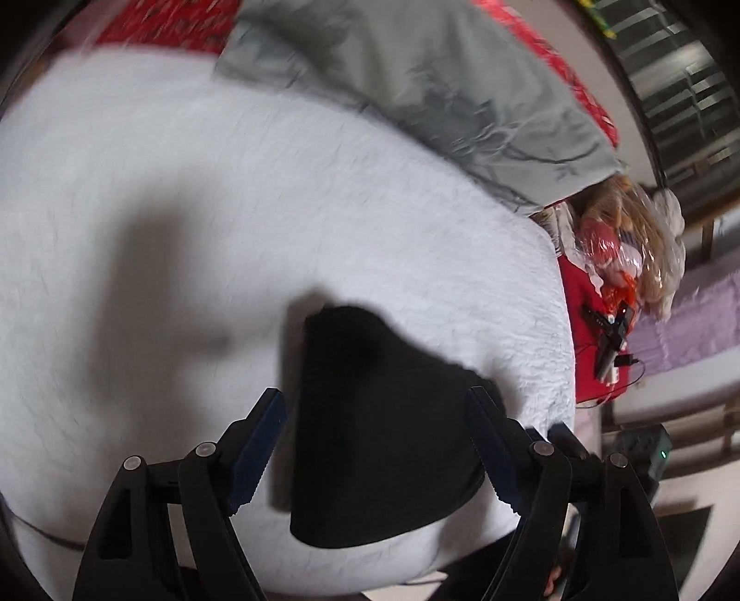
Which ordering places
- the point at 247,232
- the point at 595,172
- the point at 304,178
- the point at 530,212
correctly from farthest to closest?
the point at 530,212
the point at 595,172
the point at 304,178
the point at 247,232

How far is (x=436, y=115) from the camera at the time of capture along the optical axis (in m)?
0.27

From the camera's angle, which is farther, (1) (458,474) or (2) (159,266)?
(1) (458,474)

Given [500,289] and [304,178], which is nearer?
[304,178]

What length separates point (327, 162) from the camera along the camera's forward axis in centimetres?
22.0

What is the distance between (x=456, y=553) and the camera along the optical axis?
18.6cm

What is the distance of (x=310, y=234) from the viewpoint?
190mm

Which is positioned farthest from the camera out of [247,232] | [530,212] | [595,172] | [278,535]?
[530,212]

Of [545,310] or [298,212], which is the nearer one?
[298,212]

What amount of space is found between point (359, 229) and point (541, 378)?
29.3 cm

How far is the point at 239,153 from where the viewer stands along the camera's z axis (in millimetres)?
175

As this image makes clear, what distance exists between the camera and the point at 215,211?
15.5cm

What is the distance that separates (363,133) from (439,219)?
127 mm

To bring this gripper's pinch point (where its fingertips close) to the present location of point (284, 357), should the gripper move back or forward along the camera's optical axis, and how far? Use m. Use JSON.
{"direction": "forward", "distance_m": 0.027}

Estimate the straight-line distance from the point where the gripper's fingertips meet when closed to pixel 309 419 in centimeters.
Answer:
4.9

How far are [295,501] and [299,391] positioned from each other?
6.6 centimetres

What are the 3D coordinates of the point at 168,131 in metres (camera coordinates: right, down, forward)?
(-0.160, -0.144, 0.144)

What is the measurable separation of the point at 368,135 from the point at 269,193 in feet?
0.51

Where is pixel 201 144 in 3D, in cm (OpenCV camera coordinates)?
(-13.0, -13.1, 15.9)

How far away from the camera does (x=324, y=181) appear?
0.693 ft

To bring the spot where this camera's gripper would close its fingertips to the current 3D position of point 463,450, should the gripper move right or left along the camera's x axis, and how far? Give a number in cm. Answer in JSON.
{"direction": "right", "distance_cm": 7.6}

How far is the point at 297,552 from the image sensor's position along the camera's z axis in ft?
0.41

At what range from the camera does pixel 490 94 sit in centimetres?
21.8

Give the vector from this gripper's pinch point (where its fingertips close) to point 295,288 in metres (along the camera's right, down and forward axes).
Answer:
(-0.048, -0.051, 0.042)

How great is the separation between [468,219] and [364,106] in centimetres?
19.0

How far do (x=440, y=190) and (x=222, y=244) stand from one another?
0.818 feet

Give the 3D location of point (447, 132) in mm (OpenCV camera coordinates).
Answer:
(91, -224, 288)
